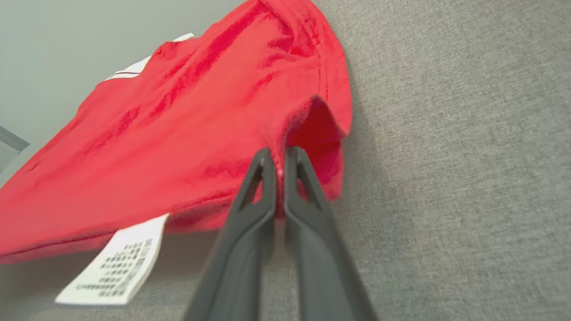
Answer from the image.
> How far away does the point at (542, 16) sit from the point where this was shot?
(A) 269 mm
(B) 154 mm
(B)
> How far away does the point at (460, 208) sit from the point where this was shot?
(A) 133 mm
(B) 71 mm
(A)
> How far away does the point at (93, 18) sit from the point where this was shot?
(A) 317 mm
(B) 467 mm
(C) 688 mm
(C)
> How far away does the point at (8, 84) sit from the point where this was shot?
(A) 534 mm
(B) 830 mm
(B)
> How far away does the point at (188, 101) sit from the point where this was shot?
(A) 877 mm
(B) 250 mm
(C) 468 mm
(B)
